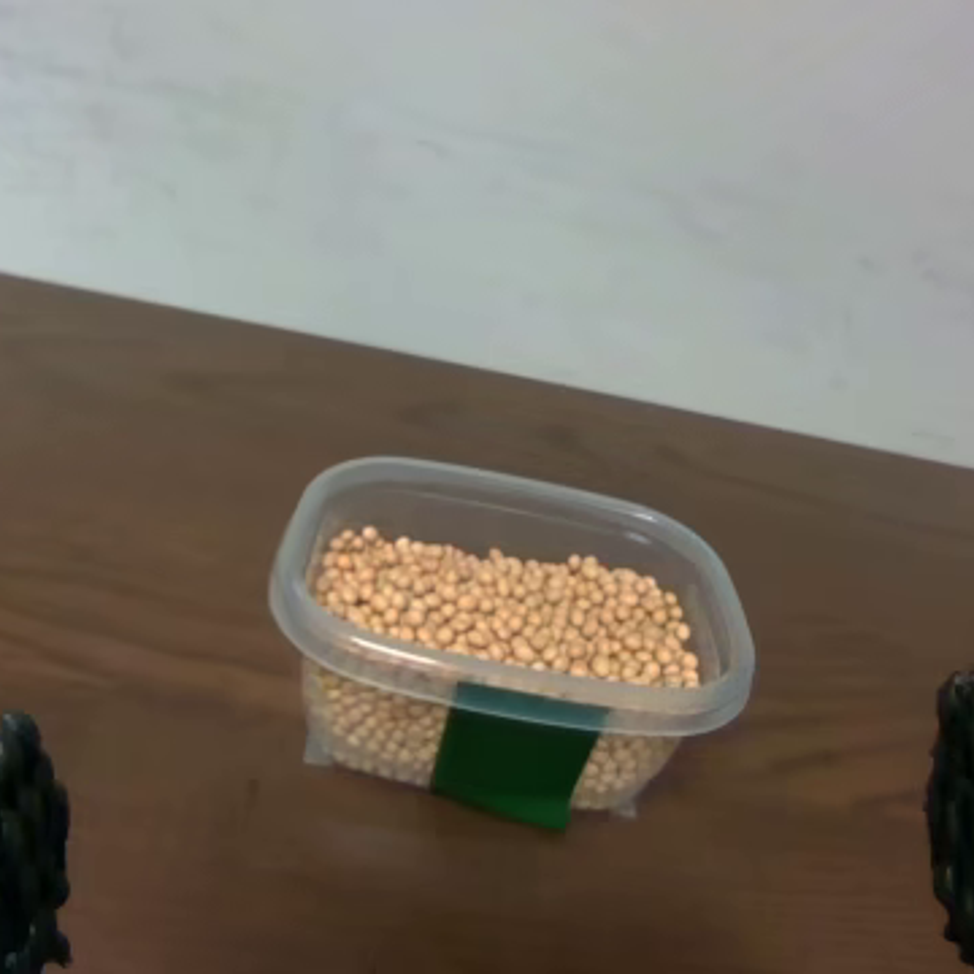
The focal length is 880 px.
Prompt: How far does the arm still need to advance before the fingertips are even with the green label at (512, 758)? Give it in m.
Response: Roughly 0.143m.

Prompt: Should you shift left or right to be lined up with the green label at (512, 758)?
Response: Right.

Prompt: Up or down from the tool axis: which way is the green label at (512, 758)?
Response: Down.

